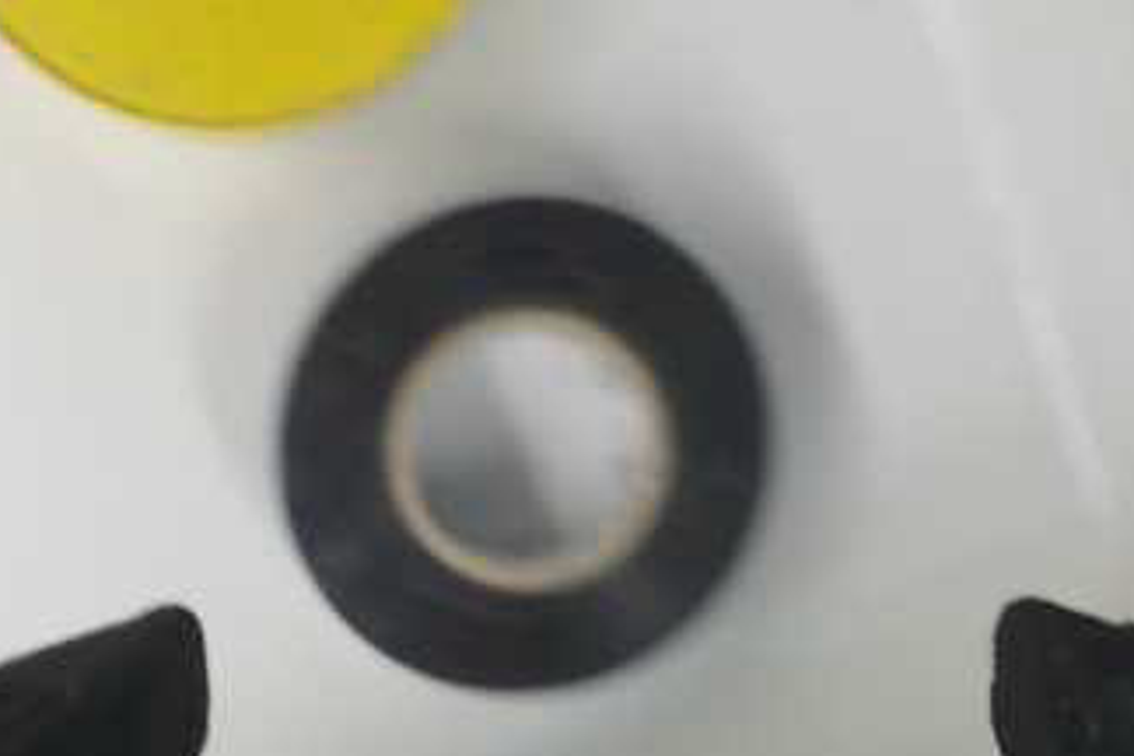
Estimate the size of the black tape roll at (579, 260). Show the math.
True size ≈ 6.4 cm
Edges: (523, 201), (523, 687)
Size in the image = 687 − 201 = 486 px
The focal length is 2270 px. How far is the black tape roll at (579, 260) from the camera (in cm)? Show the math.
Distance = focal length × true size ÷ size in the image = 2270 × 6.4 ÷ 486 = 29.9 cm
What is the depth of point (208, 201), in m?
0.305
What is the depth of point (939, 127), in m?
0.318
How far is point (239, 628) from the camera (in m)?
0.314
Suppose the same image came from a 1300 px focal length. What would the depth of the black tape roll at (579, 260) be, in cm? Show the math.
Distance = focal length × true size ÷ size in the image = 1300 × 6.4 ÷ 486 = 17.1 cm
